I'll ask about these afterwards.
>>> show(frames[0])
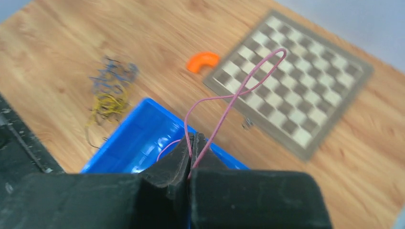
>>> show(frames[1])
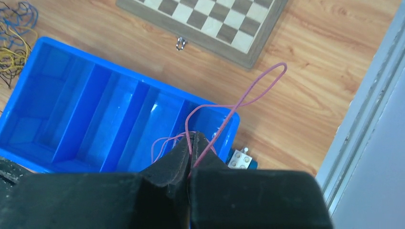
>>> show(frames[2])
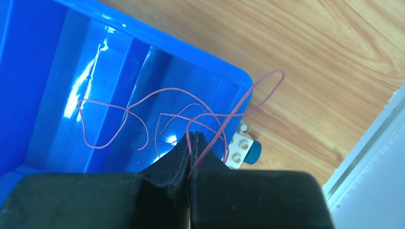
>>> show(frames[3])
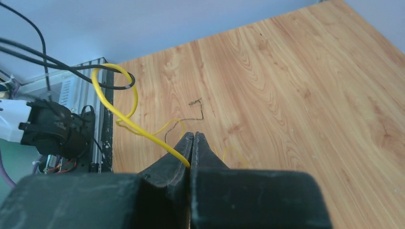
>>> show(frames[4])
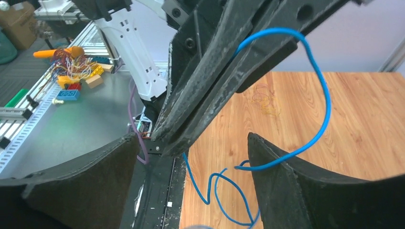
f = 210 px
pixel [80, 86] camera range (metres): 0.74
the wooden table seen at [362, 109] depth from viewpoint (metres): 0.62
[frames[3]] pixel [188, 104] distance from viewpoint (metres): 0.50
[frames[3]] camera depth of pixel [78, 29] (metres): 0.56
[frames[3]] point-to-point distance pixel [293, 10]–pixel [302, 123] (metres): 0.42
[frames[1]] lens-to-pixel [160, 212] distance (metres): 0.06
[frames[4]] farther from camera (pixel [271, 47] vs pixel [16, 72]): pixel [16, 72]
